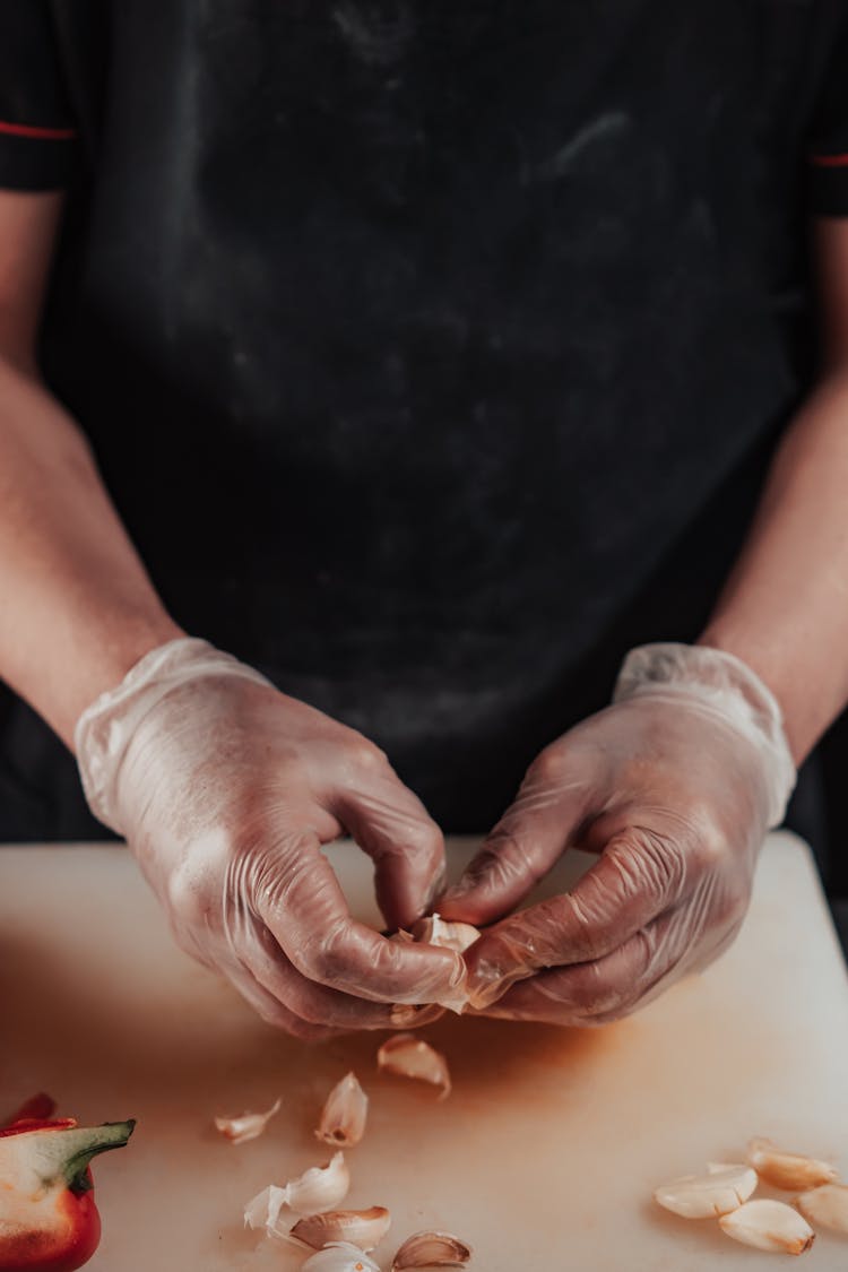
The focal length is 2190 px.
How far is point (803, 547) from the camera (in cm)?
83.5
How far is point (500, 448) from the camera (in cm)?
87.1
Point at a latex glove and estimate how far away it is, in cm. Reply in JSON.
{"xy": [262, 837], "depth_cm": 70.7}
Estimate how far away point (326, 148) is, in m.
0.827
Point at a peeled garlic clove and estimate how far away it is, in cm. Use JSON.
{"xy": [707, 1192], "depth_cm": 68.8}
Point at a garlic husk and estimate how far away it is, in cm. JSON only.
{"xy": [300, 1196], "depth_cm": 69.2}
